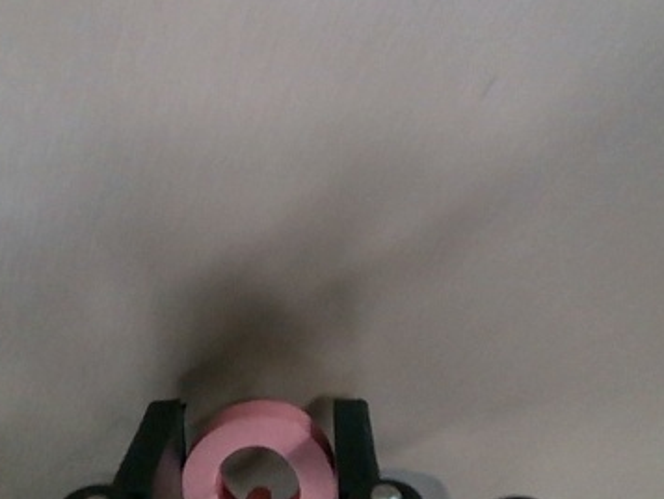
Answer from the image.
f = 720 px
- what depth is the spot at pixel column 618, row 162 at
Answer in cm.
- 15.7 cm
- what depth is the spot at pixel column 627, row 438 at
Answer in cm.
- 17.5 cm
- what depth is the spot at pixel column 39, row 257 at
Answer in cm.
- 15.6 cm
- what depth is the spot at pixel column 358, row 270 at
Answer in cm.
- 16.0 cm
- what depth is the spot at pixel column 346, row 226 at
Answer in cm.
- 15.8 cm
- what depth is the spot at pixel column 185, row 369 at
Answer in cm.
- 16.5 cm
